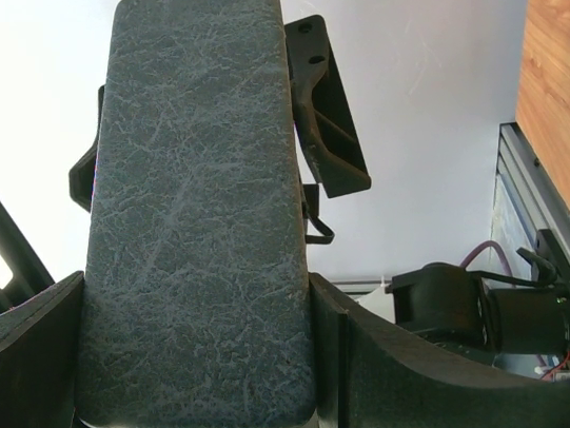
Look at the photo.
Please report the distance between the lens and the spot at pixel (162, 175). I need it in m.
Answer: ~0.133 m
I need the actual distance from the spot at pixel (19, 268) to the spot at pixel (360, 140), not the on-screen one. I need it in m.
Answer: ~2.287 m
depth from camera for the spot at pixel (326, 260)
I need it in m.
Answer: ~0.874 m
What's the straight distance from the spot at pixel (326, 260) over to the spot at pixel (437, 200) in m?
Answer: ~0.226 m
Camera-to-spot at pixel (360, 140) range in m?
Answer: ~0.711 m
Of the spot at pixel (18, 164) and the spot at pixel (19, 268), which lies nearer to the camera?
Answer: the spot at pixel (18, 164)
